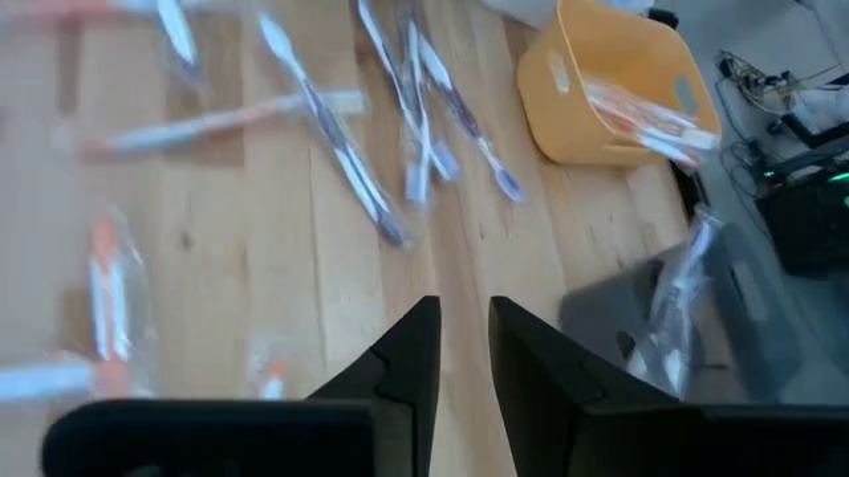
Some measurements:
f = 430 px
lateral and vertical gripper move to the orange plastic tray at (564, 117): right: 11.0 cm, up: 2.4 cm
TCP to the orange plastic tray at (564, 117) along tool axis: 29.3 cm
